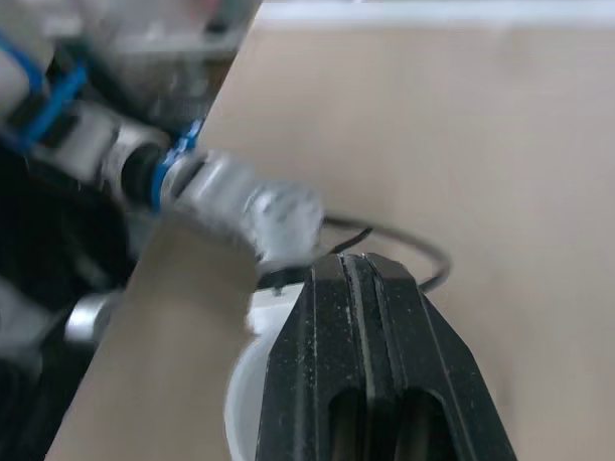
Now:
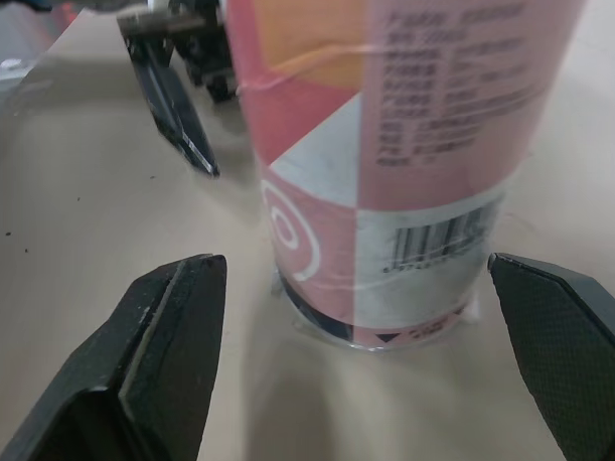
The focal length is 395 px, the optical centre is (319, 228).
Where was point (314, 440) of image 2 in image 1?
out of view
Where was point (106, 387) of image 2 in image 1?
on the gripper
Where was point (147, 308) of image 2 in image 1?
on the gripper
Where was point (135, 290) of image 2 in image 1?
on the gripper
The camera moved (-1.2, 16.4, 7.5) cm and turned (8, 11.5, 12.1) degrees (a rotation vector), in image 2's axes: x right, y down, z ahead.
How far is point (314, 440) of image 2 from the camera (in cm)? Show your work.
Match in image 1: out of view, so can't triangulate
Estimated depth ≈ 9.4 cm
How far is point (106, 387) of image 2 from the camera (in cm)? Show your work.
Match in image 1: it moves with the camera, so can't triangulate
Estimated depth ≈ 5.2 cm
